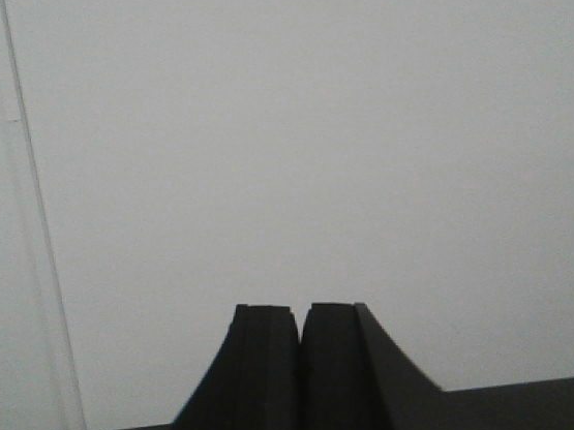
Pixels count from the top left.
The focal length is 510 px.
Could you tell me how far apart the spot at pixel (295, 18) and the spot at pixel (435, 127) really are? 0.294 meters
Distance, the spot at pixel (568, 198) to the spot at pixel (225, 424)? 0.906 meters
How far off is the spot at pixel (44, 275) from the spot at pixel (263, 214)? 0.393 meters
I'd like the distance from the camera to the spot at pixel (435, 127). 0.841 meters
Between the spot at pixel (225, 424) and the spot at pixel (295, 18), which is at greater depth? the spot at pixel (295, 18)
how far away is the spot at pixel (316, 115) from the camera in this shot 0.849 meters
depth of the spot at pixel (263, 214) 0.872 meters
